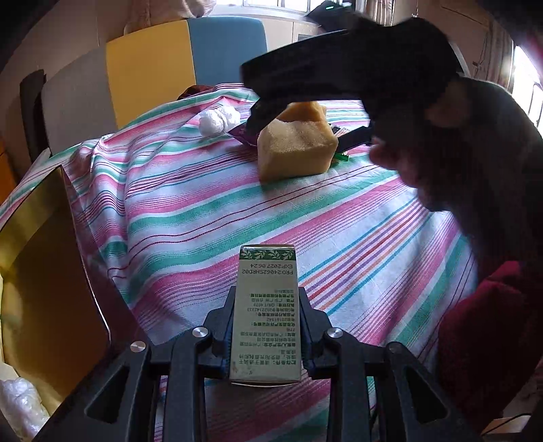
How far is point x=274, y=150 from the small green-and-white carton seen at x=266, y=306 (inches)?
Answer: ~5.4 inches
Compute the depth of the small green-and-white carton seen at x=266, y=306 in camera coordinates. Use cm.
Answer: That's 8.8 centimetres.
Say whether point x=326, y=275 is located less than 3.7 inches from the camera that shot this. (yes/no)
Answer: No.
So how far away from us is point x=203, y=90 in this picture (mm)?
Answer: The depth is 521 millimetres.
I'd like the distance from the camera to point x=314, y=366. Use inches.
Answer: Close to 2.4 inches.
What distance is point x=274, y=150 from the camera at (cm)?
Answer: 17.4 centimetres or so.
